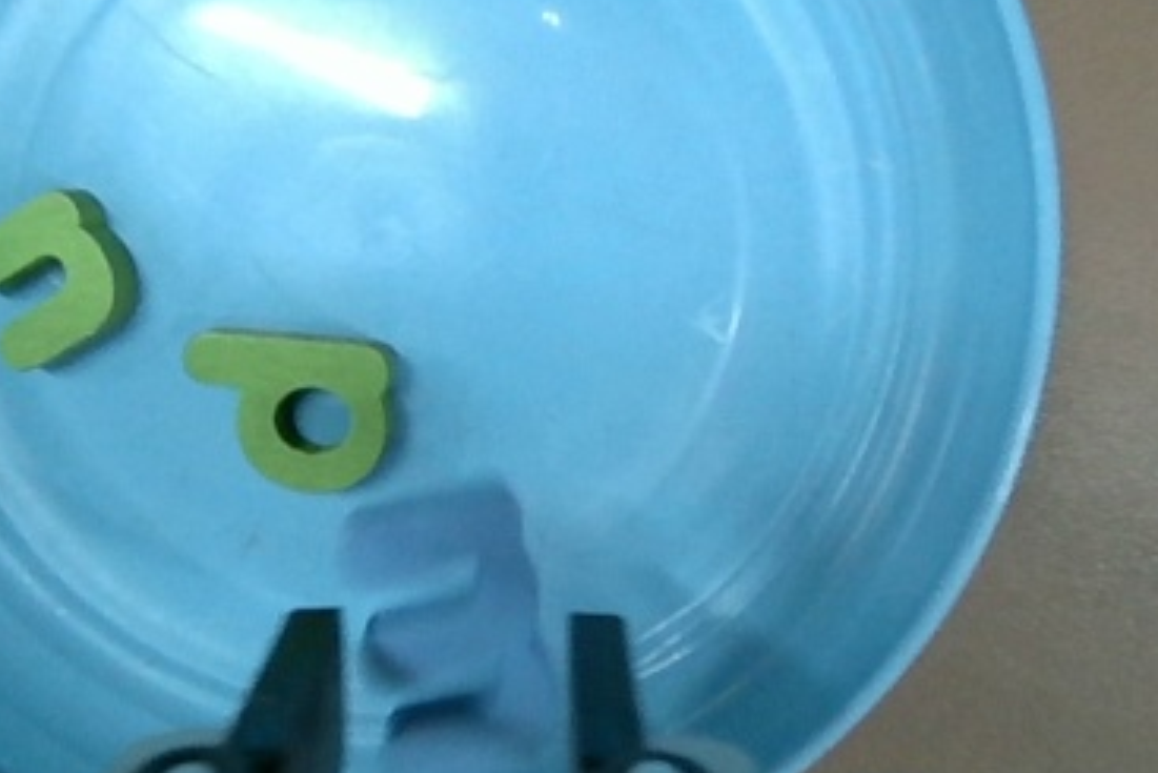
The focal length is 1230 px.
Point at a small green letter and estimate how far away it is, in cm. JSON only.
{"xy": [276, 370], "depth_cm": 19.1}
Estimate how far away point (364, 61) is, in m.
0.19
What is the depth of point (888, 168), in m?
0.18
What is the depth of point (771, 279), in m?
0.19
